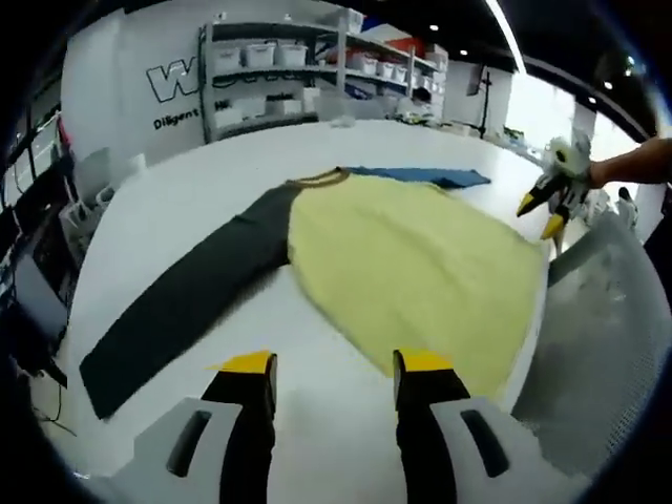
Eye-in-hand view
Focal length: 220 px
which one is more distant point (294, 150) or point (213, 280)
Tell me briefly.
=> Point (294, 150) is deeper.
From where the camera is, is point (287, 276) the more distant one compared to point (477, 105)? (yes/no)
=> No.
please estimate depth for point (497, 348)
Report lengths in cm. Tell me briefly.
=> Depth: 16.1 cm.
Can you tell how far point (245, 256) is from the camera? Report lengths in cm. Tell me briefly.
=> It's roughly 23.4 cm from the lens.
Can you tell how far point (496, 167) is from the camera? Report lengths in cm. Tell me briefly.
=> The camera is 70.7 cm from point (496, 167).
